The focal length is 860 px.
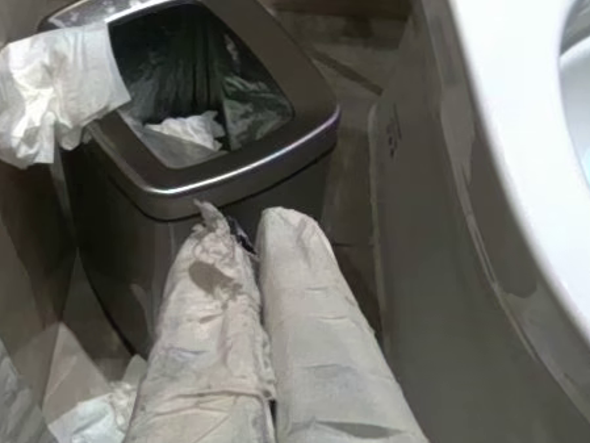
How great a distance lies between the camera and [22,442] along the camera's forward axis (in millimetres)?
344

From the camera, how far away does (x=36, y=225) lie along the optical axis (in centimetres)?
73.5

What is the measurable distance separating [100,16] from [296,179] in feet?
0.671

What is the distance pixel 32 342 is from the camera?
0.740 metres

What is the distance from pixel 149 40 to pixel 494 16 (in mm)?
310

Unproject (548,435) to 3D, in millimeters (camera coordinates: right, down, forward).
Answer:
(134, 116, 467)

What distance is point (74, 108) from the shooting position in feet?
1.981

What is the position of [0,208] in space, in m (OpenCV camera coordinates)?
(-0.230, -0.011, 0.630)

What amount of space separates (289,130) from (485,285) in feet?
0.675

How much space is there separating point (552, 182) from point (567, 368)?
9.7 cm

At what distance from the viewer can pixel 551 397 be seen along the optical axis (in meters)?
0.446

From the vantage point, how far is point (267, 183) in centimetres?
62.0

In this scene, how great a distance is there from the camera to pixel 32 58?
2.025 feet

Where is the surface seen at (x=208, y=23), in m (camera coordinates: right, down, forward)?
(-0.077, -0.167, 0.720)

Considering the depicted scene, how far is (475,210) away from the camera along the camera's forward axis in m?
0.477

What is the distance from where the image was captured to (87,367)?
31.98 inches
